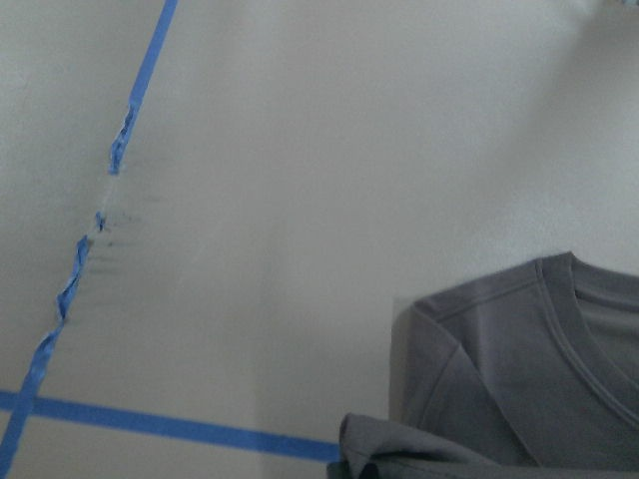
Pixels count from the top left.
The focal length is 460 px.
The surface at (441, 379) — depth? 27.0cm
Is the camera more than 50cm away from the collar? no
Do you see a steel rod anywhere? no
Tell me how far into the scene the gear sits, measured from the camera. gear not found
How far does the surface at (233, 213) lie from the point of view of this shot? 30.4cm
